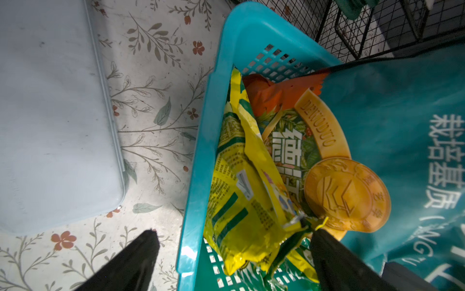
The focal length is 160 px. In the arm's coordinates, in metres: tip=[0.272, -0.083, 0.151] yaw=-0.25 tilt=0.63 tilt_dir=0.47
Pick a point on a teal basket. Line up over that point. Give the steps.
Teal basket: at (264, 45)
Going straight down, the gripper lands at: (211, 212)
Error right in the image ≈ 0.061 m
Error up in the image ≈ 0.133 m
Image right, in the arm's axes = (cos(yaw), sin(yaw)) = (cos(-0.25), sin(-0.25)) = (0.969, -0.247)
Image up, in the arm's axes = (-sin(yaw), cos(yaw)) = (0.247, 0.969)
Move = error right × image right + error up × image up = 0.061 × (0.969, -0.247) + 0.133 × (0.247, 0.969) = (0.092, 0.114) m
New position = tip + move = (0.272, -0.083) + (0.092, 0.114) = (0.364, 0.031) m
Length of the move = √(0.092² + 0.114²) = 0.146 m
Already lined up (within 0.02 m)? 0.146 ≥ 0.02, so no
